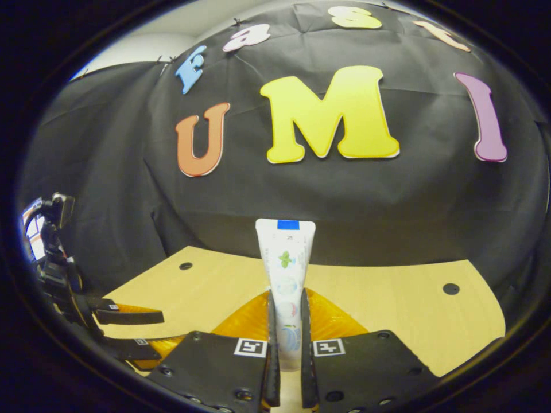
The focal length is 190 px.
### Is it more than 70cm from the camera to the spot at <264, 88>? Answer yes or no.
no

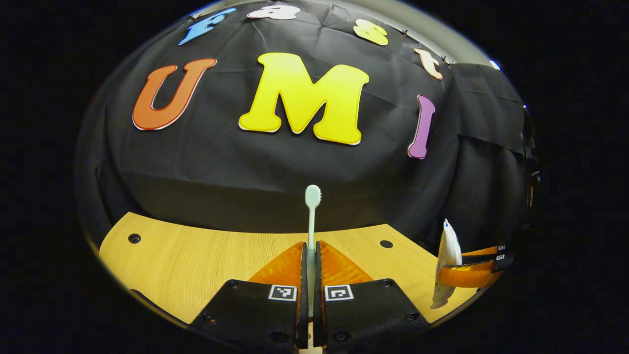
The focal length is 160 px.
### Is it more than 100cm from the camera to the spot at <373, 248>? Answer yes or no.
no

